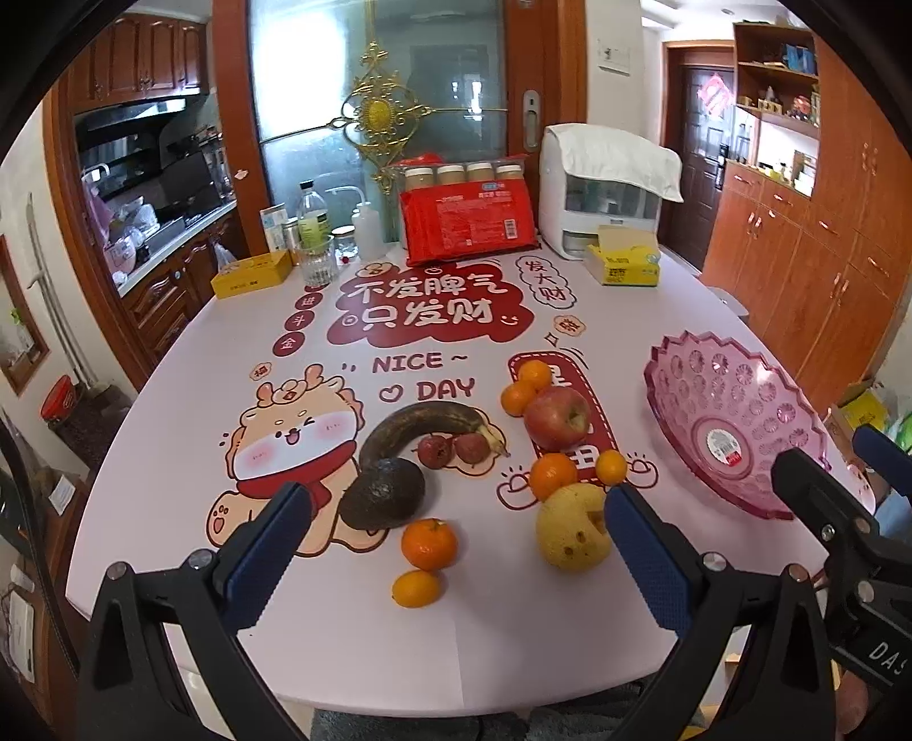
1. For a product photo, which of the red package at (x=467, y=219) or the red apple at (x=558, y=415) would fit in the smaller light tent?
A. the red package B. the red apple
B
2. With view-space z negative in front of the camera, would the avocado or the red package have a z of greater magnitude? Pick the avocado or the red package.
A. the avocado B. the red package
B
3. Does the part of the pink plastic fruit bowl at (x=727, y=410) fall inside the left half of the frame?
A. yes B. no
B
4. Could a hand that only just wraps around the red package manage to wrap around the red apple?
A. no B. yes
B
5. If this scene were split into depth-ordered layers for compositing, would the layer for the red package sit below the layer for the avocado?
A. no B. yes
B
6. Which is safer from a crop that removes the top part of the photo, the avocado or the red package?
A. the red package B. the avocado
B
